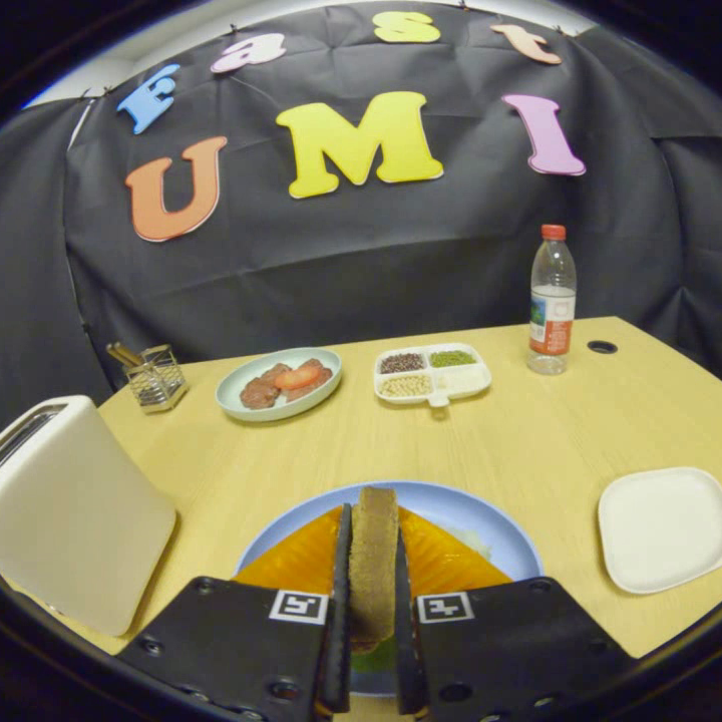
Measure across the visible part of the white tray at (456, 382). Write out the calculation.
True size ≈ 16.3 cm
Opposite edges: (374, 382), (489, 369)
Size in the image = √((489 − 374)² + (382 − 369)²) = 116 px
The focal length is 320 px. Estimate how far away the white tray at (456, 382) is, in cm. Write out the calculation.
Depth = focal length × true size / size in the image = 320 × 16.3 / 116 = 45.0 cm
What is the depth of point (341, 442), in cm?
35.4
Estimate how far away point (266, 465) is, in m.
0.321
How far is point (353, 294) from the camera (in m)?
0.704
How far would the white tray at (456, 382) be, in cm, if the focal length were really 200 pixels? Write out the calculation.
Depth = focal length × true size / size in the image = 200 × 16.3 / 116 = 28.1 cm
